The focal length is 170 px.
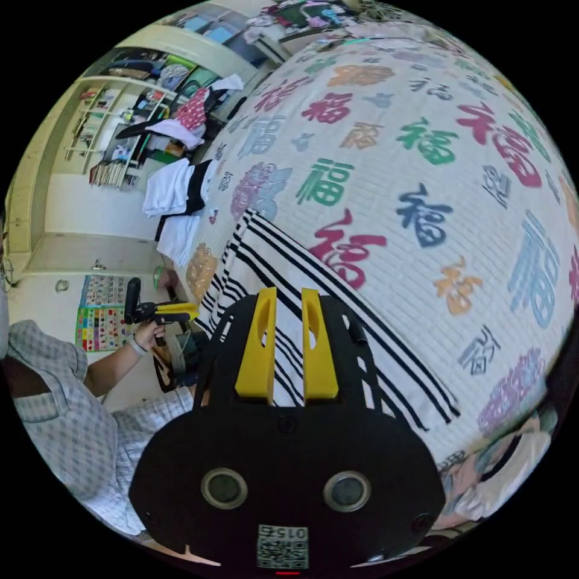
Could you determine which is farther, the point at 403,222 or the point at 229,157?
the point at 229,157

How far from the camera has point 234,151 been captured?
390 millimetres

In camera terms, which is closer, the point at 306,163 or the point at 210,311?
the point at 306,163

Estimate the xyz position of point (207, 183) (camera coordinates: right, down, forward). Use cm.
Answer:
(-27.4, -36.6, 44.6)

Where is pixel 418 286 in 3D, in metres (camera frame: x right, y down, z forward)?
(0.159, -0.011, 0.176)

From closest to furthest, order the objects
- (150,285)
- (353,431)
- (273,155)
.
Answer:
(353,431), (273,155), (150,285)

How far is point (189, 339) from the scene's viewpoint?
3.468 feet

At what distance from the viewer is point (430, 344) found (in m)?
0.17

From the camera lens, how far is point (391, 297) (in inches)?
7.73

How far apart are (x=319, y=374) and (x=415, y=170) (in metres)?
0.28

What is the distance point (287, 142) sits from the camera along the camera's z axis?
0.926 feet

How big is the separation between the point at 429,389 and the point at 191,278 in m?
0.63

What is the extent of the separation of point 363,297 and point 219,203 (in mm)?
439

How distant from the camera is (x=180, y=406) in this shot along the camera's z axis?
37.2cm

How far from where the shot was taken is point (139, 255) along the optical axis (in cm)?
171.7

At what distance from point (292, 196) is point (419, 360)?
0.33m

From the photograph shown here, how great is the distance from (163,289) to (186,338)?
0.95 meters

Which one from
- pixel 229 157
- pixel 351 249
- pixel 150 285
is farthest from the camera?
pixel 150 285

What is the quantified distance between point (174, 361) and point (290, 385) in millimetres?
972

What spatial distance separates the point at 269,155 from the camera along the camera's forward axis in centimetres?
31.1

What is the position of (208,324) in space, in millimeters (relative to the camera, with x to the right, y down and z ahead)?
(-227, 80, 436)

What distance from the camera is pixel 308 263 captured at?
263 millimetres

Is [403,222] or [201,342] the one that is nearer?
[403,222]
